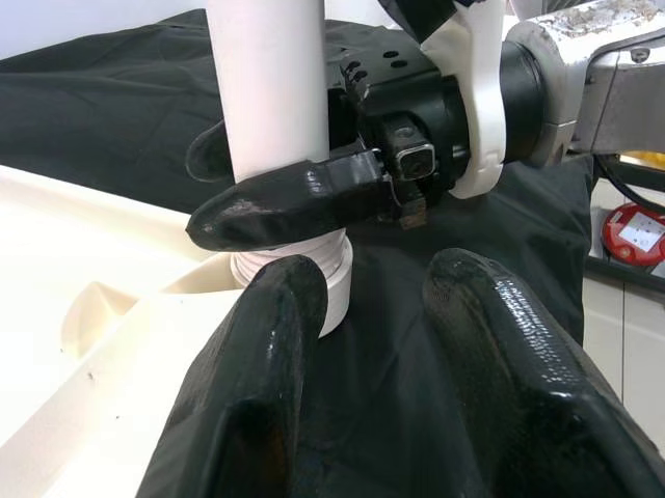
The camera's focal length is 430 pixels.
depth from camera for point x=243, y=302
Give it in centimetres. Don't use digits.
seven centimetres

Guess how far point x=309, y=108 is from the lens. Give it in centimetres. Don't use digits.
fourteen centimetres

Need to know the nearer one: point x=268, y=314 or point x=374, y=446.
point x=268, y=314

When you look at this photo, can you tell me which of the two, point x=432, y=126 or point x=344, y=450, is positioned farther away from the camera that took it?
point x=344, y=450

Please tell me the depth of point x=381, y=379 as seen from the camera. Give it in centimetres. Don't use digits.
nineteen centimetres

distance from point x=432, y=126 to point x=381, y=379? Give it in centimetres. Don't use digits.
twelve centimetres

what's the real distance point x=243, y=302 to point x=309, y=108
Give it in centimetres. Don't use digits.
nine centimetres

